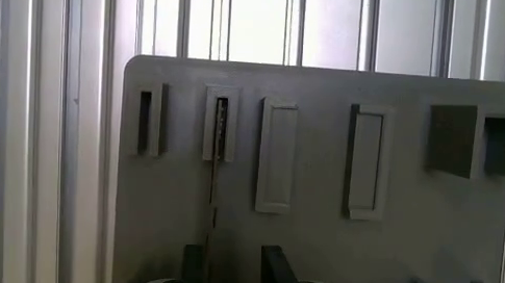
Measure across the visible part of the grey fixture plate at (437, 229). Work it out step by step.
True span ≈ 20.7 cm
Opposite edges: (117, 205), (504, 234)
Span in pixels = √((504 - 117)² + (234 - 205)²) = 388 px
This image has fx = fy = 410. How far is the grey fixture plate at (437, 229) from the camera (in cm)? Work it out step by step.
Distance from the camera = focal length × true span / span in pixels = 410 × 20.7 / 388 = 21.9 cm
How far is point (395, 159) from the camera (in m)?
0.213
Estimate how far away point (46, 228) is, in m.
0.228
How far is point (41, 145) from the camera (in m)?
0.226
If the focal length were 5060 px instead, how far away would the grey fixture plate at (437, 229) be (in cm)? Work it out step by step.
Distance from the camera = focal length × true span / span in pixels = 5060 × 20.7 / 388 = 270.0 cm
